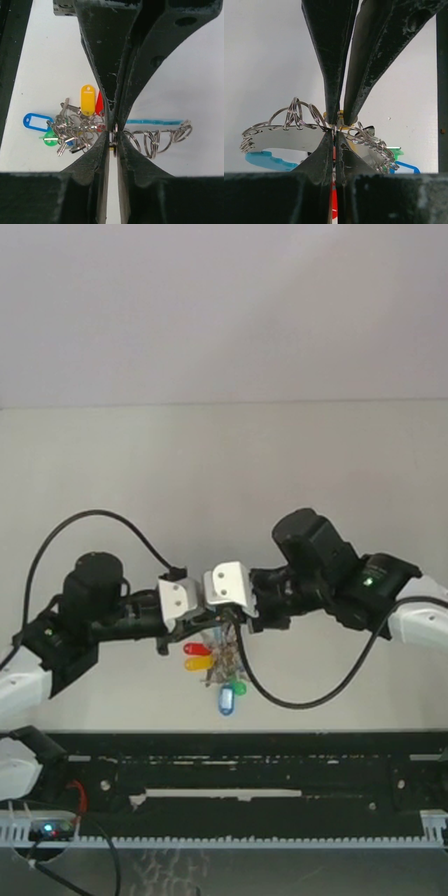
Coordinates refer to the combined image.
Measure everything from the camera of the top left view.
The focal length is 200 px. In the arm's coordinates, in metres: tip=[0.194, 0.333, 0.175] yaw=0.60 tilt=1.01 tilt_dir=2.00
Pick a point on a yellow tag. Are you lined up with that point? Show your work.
Yellow tag: pixel (88, 98)
Where the gripper would land if lowered vertically: (86, 133)
Error right in the picture ≈ 0.003 m
Error up in the picture ≈ 0.055 m
Picture right, in the arm's axes = (cos(yaw), sin(yaw)) = (cos(0.60), sin(0.60)) = (0.825, 0.565)
Picture up, in the arm's axes = (-sin(yaw), cos(yaw)) = (-0.565, 0.825)
Move = error right · picture right + error up · picture up = 0.003 · (0.825, 0.565) + 0.055 · (-0.565, 0.825) = (-0.029, 0.047) m
Target = tip + move = (0.194, 0.333) + (-0.029, 0.047) = (0.165, 0.380) m
Distance to move = √((-0.029)² + 0.047²) = 0.055 m
Lined up (within 0.02 m)? 0.055 ≥ 0.02, so no
